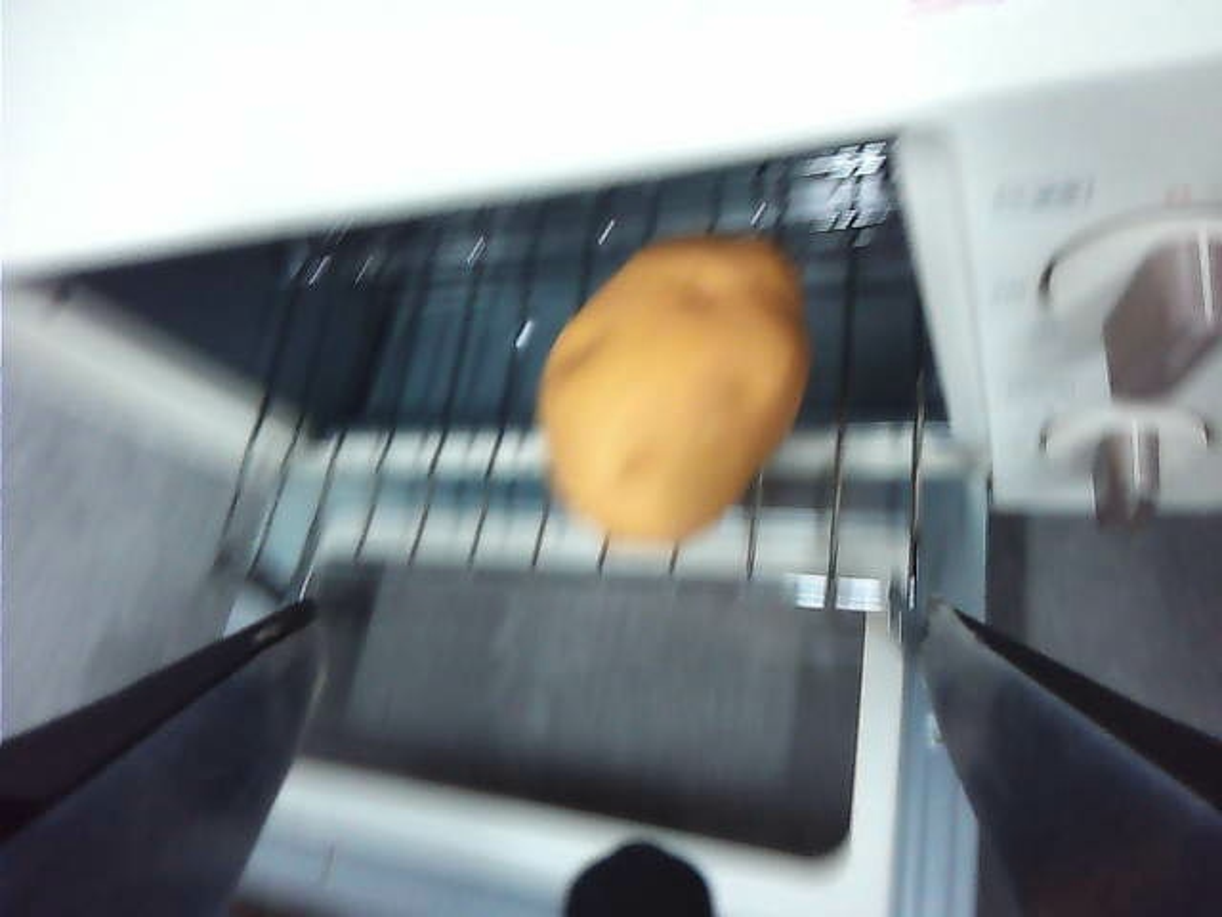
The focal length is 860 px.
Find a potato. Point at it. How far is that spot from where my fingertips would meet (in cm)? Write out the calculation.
Where the fingertips would meet: pixel (625, 621), depth ≈ 13.4 cm
Potato: pixel (673, 383), depth ≈ 19.5 cm
Forward = object depth − fingertip depth = 19.5 − 13.4 = 6.1 cm
Right of the fingertips ≈ 1.1 cm
Down from the fingertips ≈ -4.2 cm
Total distance = √(forward² + right² + down²) = √(6.1² + 1.1² + (-4.2)²) = 7.5 cm
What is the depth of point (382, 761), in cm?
34.5
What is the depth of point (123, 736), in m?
0.087
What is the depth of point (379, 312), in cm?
40.1
